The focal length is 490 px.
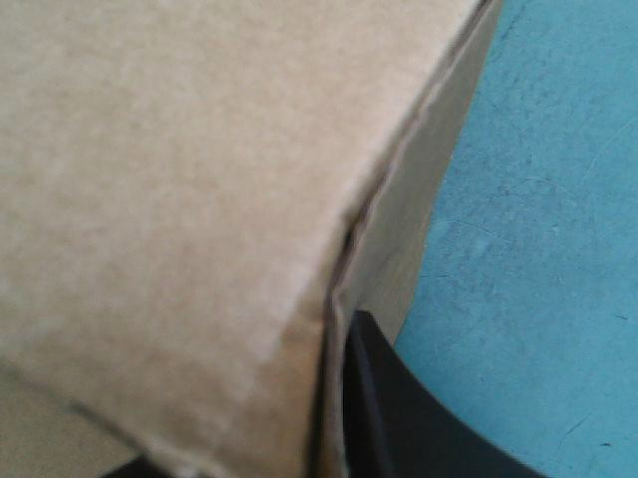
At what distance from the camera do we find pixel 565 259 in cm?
23.4

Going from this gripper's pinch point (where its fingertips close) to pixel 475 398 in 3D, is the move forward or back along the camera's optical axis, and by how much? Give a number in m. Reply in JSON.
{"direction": "forward", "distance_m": 0.101}

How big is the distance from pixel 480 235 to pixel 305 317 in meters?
0.171

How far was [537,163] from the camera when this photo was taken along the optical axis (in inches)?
9.82

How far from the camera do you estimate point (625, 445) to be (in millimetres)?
209

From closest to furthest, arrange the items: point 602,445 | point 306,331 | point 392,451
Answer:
point 392,451, point 306,331, point 602,445

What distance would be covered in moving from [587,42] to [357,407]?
258 millimetres

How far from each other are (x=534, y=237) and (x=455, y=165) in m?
0.052

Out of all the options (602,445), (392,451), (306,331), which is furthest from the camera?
(602,445)

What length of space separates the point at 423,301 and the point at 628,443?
0.102m

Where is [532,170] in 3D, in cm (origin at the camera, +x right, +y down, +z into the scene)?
(10.8, -2.3, 24.9)

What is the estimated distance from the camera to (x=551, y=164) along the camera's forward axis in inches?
9.77

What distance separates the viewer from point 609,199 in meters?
0.239

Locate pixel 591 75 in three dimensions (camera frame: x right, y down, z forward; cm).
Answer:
(14.2, -7.3, 25.8)

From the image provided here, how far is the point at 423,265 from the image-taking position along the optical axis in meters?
0.244

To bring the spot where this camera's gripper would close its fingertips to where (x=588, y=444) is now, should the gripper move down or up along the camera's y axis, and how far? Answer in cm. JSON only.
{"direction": "down", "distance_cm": 6.5}

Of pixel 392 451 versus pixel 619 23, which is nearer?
pixel 392 451

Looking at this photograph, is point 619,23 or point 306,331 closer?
point 306,331

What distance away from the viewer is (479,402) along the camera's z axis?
0.223m

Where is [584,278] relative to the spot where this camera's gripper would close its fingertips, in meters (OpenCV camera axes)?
(0.123, -0.003, 0.108)

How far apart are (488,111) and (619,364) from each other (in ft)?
0.444

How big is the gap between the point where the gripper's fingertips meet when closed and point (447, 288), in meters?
0.132

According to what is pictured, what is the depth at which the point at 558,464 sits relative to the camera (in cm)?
21.1

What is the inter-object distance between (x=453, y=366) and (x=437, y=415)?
6.45 inches

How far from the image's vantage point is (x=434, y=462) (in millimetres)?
62

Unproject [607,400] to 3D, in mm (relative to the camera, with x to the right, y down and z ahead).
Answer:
(125, 80, 215)

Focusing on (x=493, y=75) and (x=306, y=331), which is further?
(x=493, y=75)
